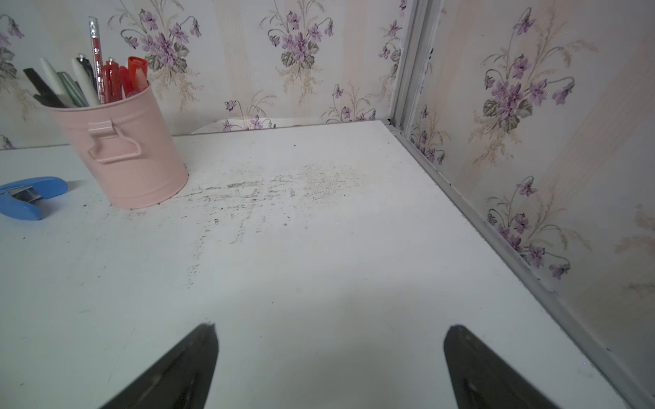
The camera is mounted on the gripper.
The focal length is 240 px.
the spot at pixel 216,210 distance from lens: 29.5cm
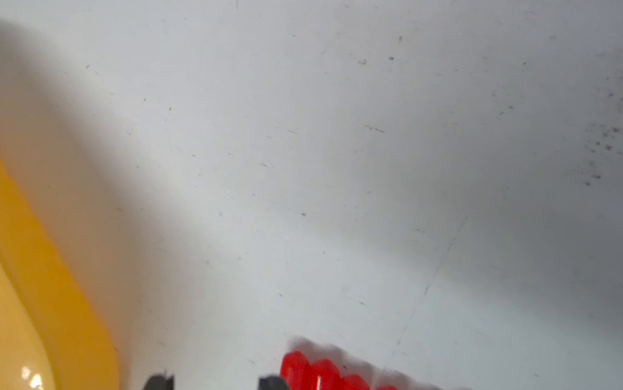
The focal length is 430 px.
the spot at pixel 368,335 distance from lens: 20.0cm
